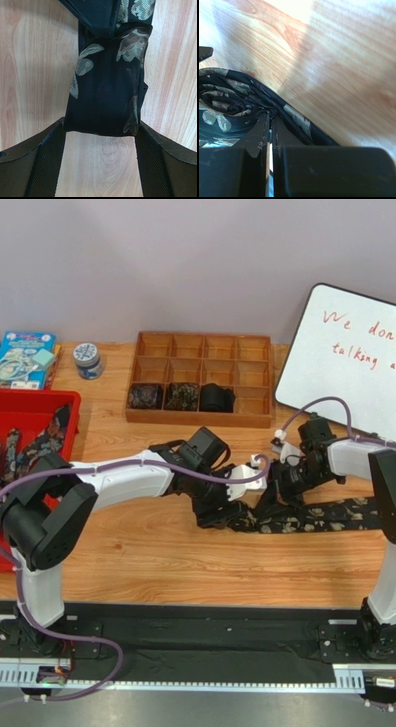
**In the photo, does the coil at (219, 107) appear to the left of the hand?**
Yes

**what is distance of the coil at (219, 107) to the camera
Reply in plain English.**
Its depth is about 5.7 in.

